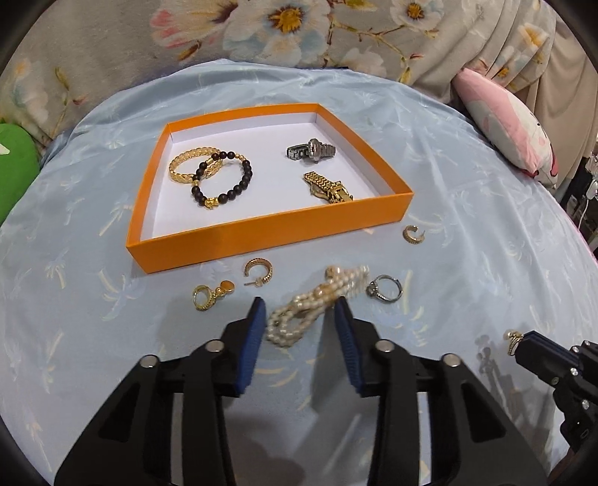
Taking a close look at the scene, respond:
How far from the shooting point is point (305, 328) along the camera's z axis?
0.118m

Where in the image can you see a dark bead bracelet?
[224, 183]

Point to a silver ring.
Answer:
(385, 290)

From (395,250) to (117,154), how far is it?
1.222 feet

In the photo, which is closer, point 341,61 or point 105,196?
point 105,196

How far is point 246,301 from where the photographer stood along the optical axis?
130mm

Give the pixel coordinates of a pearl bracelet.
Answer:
[318,299]

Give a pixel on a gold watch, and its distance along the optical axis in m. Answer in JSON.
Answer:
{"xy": [329, 189], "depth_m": 0.183}

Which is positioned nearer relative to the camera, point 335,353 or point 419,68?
point 335,353

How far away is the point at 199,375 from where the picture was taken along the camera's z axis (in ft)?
0.197

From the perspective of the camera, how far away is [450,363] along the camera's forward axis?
0.061 metres

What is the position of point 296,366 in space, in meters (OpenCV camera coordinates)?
(-0.001, 0.064, 0.107)

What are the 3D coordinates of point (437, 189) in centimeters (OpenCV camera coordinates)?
(15.3, -5.9, 21.7)

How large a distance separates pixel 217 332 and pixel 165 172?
0.181m

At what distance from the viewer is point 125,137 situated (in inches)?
10.38

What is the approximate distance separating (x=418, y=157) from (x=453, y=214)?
0.326ft

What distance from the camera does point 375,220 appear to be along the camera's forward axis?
0.557ft

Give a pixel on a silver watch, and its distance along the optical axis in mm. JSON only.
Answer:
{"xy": [311, 151], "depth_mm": 212}

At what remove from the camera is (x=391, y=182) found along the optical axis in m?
0.182

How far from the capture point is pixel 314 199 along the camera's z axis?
19.1 centimetres

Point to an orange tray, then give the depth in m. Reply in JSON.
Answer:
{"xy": [269, 228], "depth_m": 0.140}

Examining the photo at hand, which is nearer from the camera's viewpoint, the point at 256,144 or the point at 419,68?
the point at 256,144

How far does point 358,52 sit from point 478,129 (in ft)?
1.283
